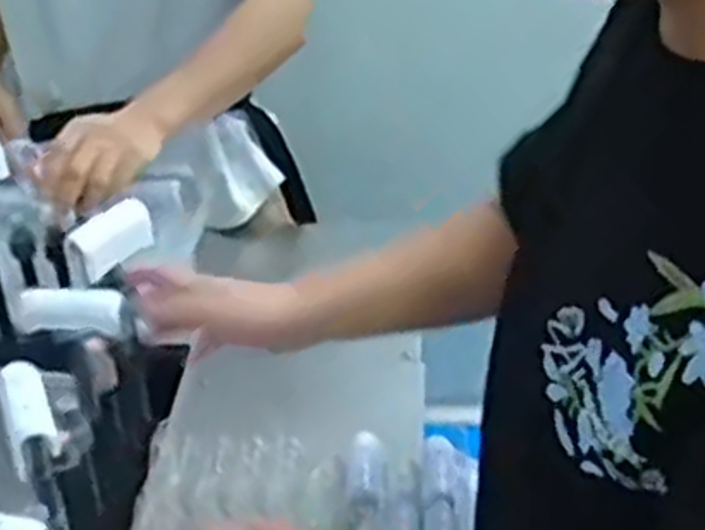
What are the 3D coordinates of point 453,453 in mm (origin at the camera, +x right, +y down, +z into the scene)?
(89, 167, 981)

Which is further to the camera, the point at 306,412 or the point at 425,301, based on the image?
the point at 306,412

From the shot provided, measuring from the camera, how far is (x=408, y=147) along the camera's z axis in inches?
67.47

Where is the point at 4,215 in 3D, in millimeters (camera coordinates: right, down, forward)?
(-344, -49, 1077)

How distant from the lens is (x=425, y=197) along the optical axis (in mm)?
1772

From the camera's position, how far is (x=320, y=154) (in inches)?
71.41

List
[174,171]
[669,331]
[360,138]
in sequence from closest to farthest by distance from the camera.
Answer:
[669,331], [174,171], [360,138]

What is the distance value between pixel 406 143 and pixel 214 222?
0.434 metres

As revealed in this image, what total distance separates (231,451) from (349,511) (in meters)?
0.123

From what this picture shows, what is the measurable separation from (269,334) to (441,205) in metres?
1.001

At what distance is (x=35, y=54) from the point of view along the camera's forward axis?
139.0 centimetres

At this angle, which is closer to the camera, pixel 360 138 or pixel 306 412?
pixel 306 412

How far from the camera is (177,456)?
1.002 meters

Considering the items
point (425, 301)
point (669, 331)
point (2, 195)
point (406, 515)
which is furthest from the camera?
point (2, 195)

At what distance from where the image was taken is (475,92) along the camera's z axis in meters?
1.555

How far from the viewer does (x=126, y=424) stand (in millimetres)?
971

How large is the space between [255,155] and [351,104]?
13.78 inches

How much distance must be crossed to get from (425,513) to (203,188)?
1.963 ft

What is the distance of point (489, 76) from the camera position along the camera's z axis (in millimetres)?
1515

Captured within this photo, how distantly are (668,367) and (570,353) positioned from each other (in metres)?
0.093

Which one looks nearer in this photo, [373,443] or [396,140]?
[373,443]

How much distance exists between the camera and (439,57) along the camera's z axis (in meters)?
1.546

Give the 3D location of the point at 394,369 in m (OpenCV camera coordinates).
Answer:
(0.043, 0.108, 1.145)
